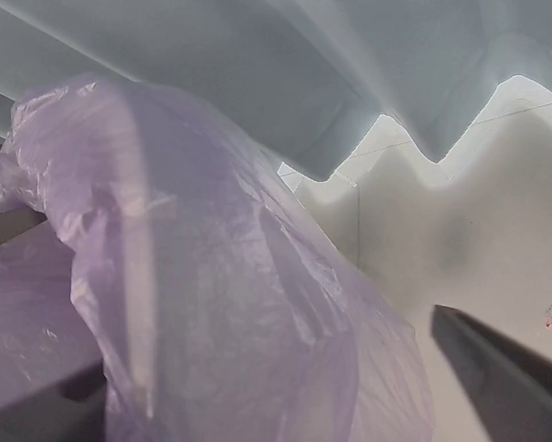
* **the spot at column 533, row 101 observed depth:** 31.2cm
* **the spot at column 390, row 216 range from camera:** 45.4cm
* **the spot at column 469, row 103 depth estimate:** 32.7cm
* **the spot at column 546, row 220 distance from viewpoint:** 28.4cm
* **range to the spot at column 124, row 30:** 24.9cm
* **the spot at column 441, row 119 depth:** 32.6cm
